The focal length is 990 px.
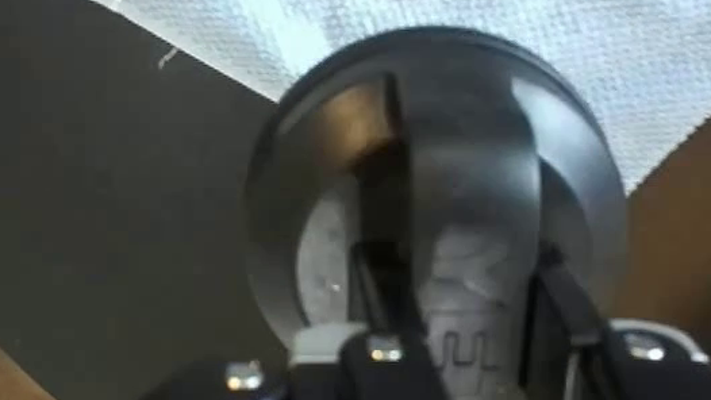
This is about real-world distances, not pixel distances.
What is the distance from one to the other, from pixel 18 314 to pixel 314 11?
0.242 meters

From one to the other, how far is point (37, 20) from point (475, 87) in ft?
1.025

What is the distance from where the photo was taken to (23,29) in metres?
0.437

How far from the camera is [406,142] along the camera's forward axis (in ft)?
0.549

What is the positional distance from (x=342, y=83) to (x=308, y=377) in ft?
0.229

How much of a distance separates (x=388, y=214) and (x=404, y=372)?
0.164 feet

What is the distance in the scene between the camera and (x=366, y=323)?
14.6cm

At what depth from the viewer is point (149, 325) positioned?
0.540 metres

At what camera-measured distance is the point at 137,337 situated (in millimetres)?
544

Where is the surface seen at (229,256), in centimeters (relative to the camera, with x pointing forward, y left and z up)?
(51.3, 6.6, -2.9)

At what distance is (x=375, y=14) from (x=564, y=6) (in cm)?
8.1

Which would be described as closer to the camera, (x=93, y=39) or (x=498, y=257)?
(x=498, y=257)

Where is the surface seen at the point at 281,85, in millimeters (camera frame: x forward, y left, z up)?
(451, 34, 52)

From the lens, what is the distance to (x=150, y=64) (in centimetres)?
44.8

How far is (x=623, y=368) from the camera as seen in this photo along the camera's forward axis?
0.417 feet

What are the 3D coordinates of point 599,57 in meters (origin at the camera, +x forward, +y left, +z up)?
(0.450, -0.107, 0.063)

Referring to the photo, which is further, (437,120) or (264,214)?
(264,214)

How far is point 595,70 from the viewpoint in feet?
1.489

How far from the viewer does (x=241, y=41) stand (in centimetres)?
43.6

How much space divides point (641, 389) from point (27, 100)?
1.283ft

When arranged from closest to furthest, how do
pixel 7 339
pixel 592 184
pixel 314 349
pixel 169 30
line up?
1. pixel 314 349
2. pixel 592 184
3. pixel 169 30
4. pixel 7 339

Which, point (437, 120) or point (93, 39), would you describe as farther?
point (93, 39)

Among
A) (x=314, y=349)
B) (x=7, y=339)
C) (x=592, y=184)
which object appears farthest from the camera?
(x=7, y=339)
